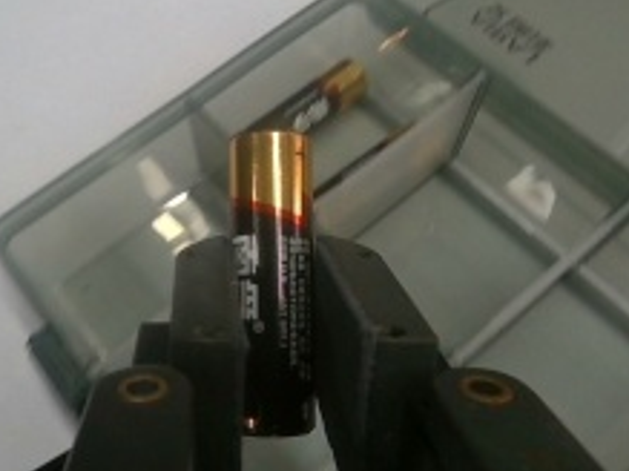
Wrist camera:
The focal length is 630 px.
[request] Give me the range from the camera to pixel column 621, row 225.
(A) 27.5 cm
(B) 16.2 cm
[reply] B
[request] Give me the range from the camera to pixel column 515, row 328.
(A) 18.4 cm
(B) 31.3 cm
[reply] A
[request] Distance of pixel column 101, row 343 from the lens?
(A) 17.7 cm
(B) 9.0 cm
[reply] A
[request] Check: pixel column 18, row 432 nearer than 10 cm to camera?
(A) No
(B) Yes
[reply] A
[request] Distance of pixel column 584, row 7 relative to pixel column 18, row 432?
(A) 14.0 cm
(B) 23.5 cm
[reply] B
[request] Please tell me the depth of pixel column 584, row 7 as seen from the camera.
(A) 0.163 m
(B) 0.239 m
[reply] B
